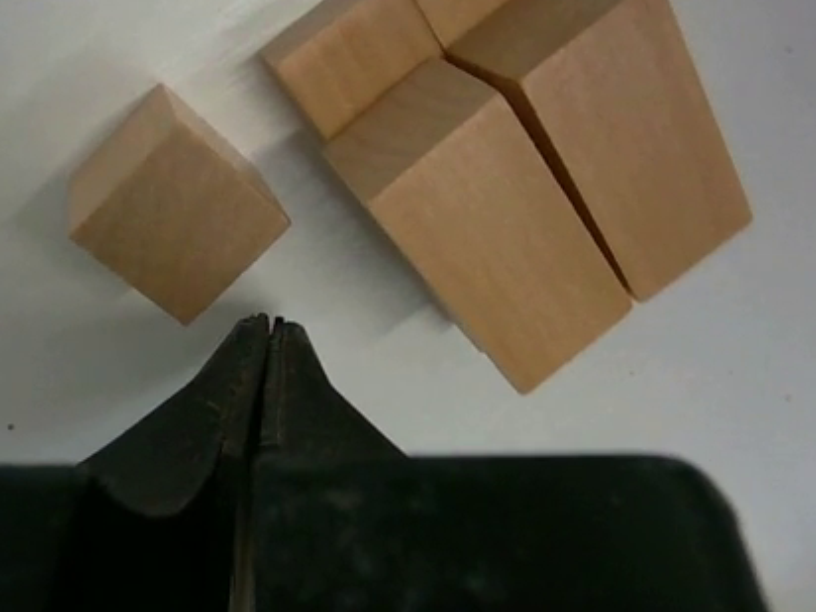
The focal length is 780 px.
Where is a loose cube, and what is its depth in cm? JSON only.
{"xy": [175, 203], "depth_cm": 11.6}
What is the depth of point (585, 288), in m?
0.127
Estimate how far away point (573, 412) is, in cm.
19.2
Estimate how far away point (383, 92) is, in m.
0.129
